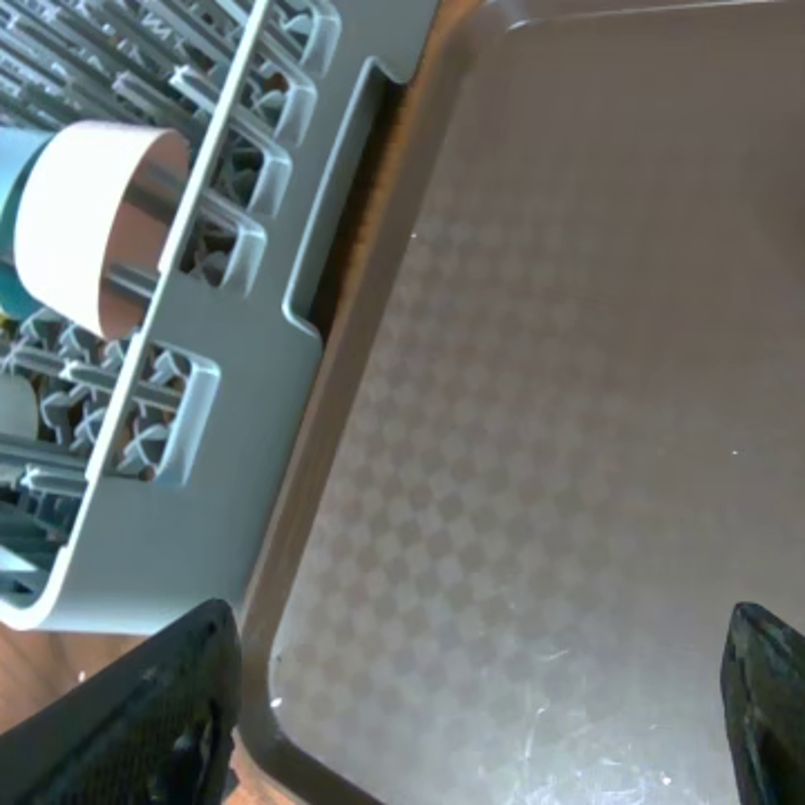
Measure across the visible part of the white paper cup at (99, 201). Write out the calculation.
Physical size ≈ 9.8 cm
Edges: (67, 315), (121, 125)
Size in pixels = sqrt((121 - 67)^2 + (315 - 125)^2) = 198 px
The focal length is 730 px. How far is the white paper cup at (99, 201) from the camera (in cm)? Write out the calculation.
Depth = focal length * physical size / size in pixels = 730 * 9.8 / 198 = 36.1 cm
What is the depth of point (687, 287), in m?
0.30
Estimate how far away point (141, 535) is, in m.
0.33
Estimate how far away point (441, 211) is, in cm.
37.5
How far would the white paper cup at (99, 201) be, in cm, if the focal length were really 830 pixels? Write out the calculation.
Depth = focal length * physical size / size in pixels = 830 * 9.8 / 198 = 41.1 cm
